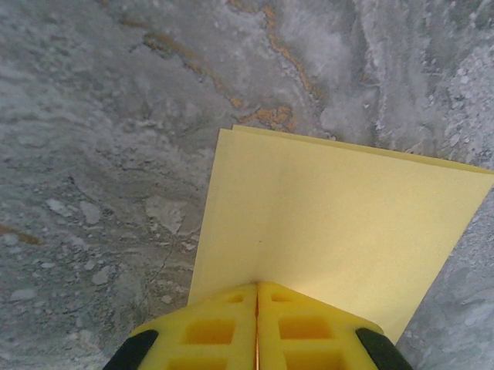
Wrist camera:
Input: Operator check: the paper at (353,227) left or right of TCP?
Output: Right
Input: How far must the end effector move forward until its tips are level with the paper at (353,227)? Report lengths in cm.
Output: 1.1 centimeters
